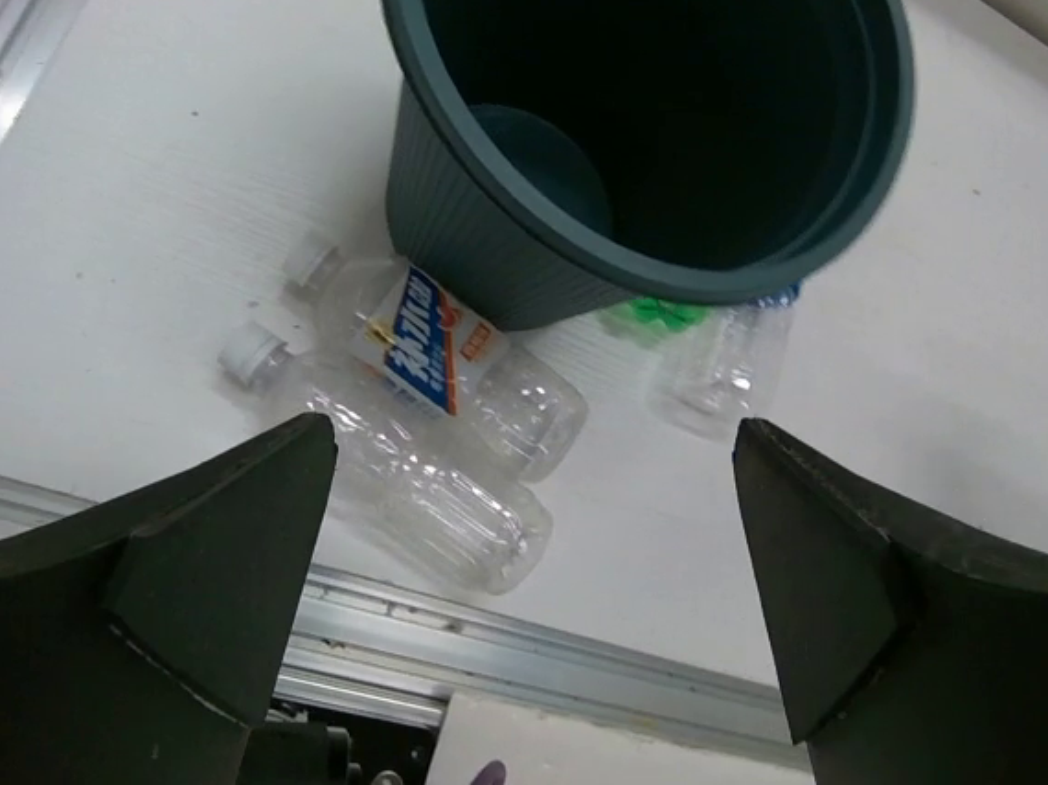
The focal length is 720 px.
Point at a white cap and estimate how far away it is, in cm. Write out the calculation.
Position in the image: (249, 344)
Edges: (229, 372), (267, 329)
Span in pixels = √((267 − 229)² + (372 − 329)²) = 57 px
Real span ≈ 3.0 cm
Distance = focal length × real span ÷ span in pixels = 720 × 3.0 ÷ 57 = 37.9 cm
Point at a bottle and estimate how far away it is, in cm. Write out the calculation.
Position in the image: (473, 528)
Edges: (227, 342), (530, 570)
Span in pixels = √((530 − 227)² + (570 − 342)²) = 379 px
Real span ≈ 21.2 cm
Distance = focal length × real span ÷ span in pixels = 720 × 21.2 ÷ 379 = 40.3 cm
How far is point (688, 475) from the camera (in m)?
0.522
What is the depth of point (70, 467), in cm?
38.8
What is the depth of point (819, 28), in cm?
34.6
